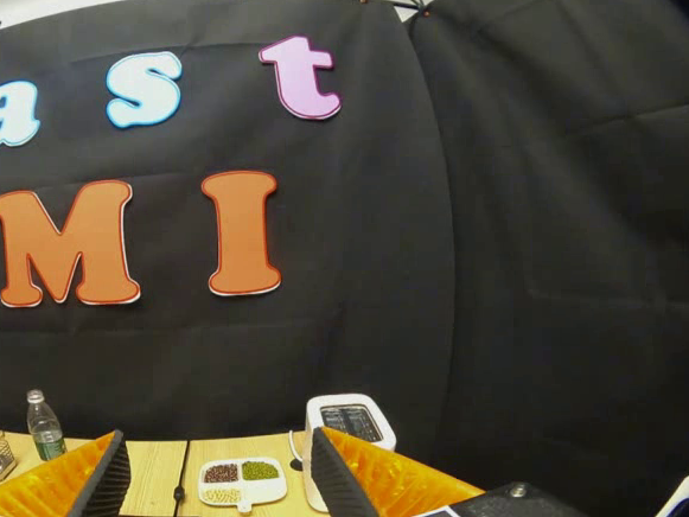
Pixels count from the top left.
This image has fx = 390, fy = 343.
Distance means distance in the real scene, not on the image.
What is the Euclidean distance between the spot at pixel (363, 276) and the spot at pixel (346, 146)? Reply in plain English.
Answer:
About 34.7 cm.
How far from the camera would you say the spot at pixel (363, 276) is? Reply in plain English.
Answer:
The camera is 87.6 cm from the spot at pixel (363, 276).
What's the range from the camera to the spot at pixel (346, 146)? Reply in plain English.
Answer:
Roughly 87.5 cm from the viewpoint.
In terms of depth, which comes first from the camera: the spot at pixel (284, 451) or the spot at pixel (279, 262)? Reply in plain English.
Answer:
The spot at pixel (284, 451) is closer.
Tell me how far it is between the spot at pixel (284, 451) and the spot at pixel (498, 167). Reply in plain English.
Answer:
About 84.3 cm.
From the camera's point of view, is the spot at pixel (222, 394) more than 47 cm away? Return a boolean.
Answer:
true
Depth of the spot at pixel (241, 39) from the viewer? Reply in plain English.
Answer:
It's about 80.4 cm away.
